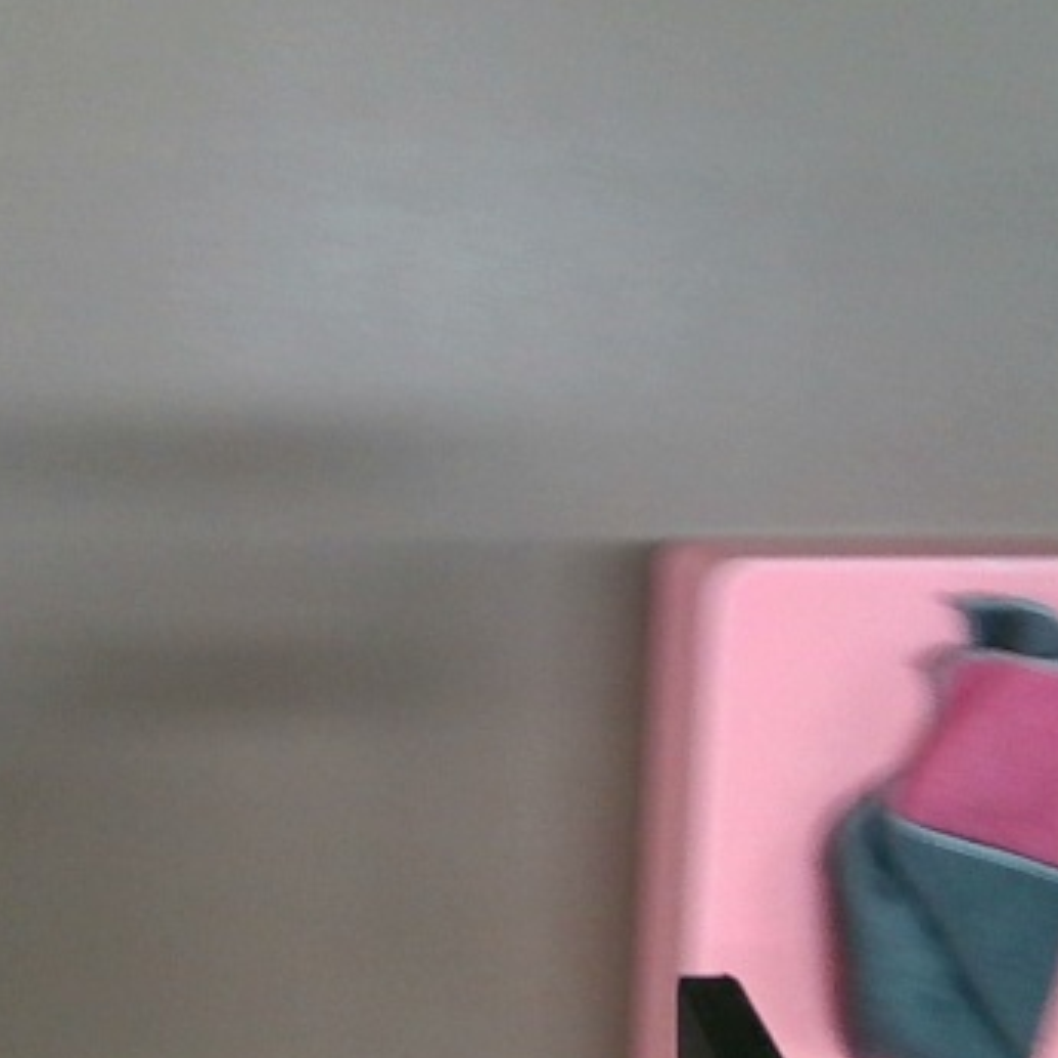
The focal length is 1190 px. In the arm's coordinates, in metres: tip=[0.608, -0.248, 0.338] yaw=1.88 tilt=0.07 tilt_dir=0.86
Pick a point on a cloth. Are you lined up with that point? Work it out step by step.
Cloth: at (976, 869)
Where the gripper would land: (350, 569)
Error right in the picture ≈ 0.261 m
Error up in the picture ≈ -0.127 m
Picture right, in the arm's axes = (cos(yaw), sin(yaw)) = (cos(1.88), sin(1.88)) = (-0.304, 0.953)
Picture up, in the arm's axes = (-sin(yaw), cos(yaw)) = (-0.953, -0.304)
Move = error right * picture right + error up * picture up = 0.261 * (-0.304, 0.953) + (-0.127) * (-0.953, -0.304) = (0.042, 0.287) m
New position = tip + move = (0.608, -0.248) + (0.042, 0.287) = (0.650, 0.039) m
Distance to move = sqrt(0.042^2 + 0.287^2) = 0.290 m
Lined up (within 0.02 m)? 0.290 >= 0.02, so no
